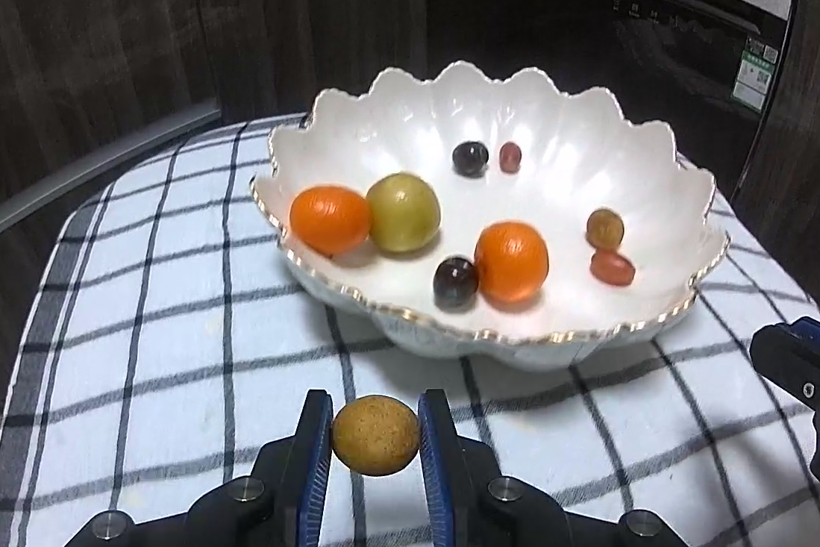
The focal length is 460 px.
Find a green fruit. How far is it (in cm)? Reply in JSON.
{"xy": [401, 214], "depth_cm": 26.3}
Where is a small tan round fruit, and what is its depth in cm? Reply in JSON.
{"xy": [375, 436], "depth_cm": 10.9}
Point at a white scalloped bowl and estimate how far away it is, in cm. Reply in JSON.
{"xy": [640, 196], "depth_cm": 28.4}
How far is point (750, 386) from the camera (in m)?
0.200
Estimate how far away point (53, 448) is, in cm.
19.8
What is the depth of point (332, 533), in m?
0.177
